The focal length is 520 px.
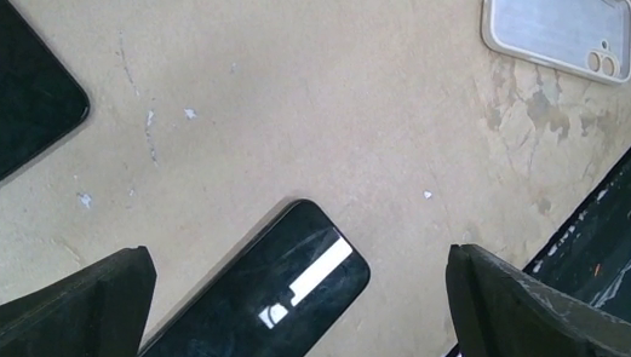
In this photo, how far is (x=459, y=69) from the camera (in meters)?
0.364

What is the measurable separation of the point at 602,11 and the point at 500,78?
12.8 centimetres

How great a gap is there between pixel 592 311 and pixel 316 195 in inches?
9.12

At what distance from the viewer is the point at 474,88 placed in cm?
36.9

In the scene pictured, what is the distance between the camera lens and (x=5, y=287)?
0.837ft

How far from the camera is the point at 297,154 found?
315 mm

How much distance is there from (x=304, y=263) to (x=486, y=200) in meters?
0.148

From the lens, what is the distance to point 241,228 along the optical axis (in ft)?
0.988

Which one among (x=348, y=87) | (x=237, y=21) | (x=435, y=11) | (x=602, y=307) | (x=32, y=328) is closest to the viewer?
(x=32, y=328)

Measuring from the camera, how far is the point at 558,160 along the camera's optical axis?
400 millimetres

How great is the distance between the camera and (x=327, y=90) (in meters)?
0.324

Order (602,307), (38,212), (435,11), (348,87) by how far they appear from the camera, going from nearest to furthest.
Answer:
(38,212) < (348,87) < (435,11) < (602,307)

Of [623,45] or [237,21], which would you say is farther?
[623,45]

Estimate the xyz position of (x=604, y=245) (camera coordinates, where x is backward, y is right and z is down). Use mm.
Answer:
(-412, 234, 54)

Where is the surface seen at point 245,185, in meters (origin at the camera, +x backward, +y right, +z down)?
(-0.302, -0.040, 0.004)

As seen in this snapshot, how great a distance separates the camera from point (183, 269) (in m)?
0.288

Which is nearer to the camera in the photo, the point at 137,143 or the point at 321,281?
the point at 137,143

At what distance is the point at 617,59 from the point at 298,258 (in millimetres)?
325

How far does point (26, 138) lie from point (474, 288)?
0.224 meters

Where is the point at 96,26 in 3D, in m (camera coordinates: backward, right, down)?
(-0.272, -0.114, -0.080)

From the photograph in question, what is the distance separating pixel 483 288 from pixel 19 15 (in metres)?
0.256

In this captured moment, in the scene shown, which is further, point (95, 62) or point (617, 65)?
point (617, 65)

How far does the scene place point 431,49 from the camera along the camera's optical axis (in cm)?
35.5
